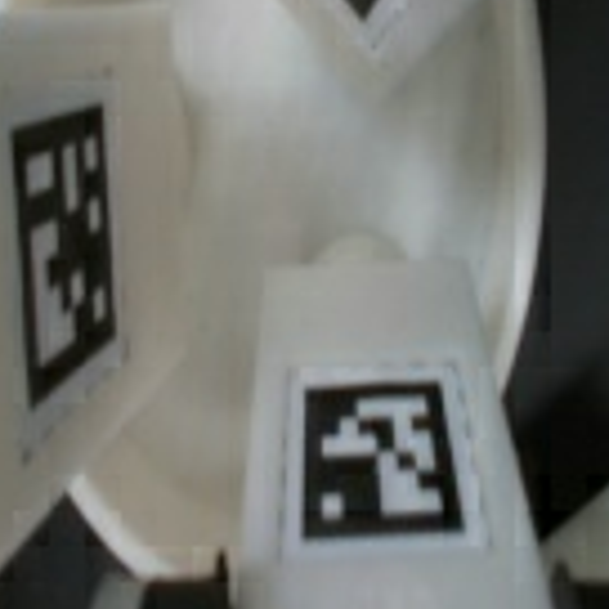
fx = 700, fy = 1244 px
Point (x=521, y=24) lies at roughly 13cm from the camera.
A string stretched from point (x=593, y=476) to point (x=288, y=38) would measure 9cm.
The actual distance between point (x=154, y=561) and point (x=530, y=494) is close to 9cm.
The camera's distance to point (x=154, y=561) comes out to 15cm.
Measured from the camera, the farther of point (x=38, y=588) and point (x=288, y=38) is point (x=38, y=588).
